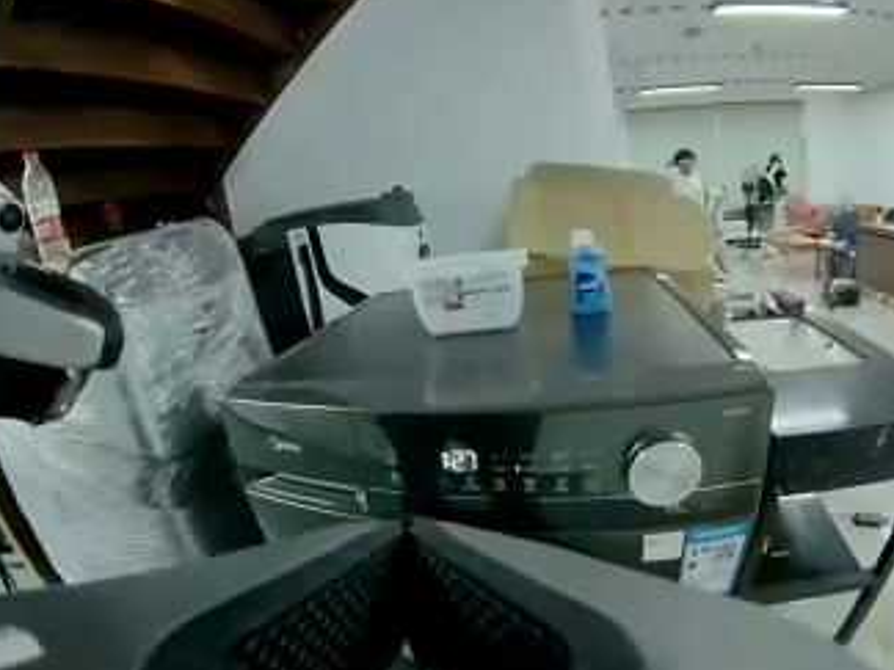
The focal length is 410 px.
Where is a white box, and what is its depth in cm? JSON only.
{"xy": [470, 290], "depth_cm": 54.1}
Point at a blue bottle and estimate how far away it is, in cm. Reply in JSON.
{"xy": [586, 279], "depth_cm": 54.2}
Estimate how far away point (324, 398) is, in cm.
44.0
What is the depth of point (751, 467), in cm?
30.3
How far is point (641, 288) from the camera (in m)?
0.639
